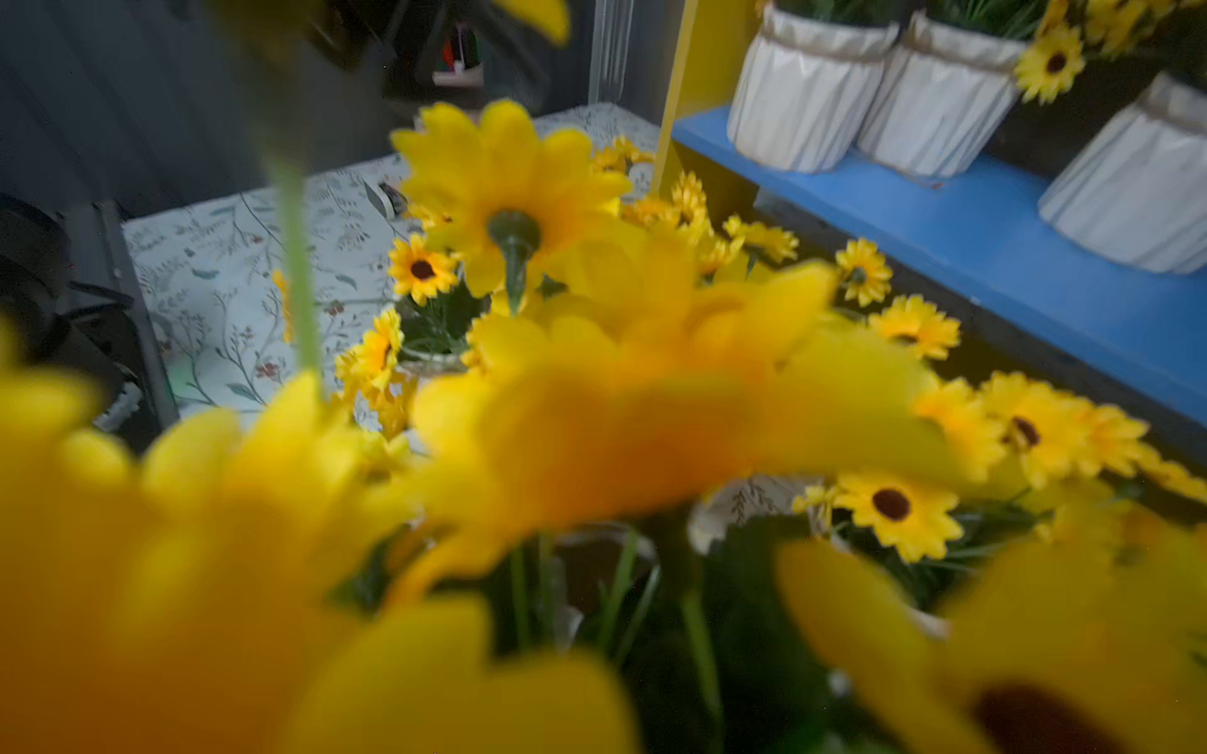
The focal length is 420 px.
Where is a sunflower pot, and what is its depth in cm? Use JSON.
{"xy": [949, 92], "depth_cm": 29.6}
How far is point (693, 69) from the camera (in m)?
0.34
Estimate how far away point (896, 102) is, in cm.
32.1
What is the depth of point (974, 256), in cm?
27.7
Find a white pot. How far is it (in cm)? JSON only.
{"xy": [815, 64], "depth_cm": 27.2}
